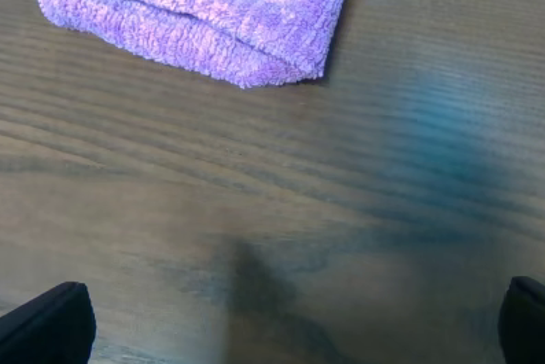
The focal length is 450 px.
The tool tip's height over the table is 0.079 m.
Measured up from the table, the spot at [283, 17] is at 0.027 m.
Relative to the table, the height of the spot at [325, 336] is 0.000 m.
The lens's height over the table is 0.179 m.
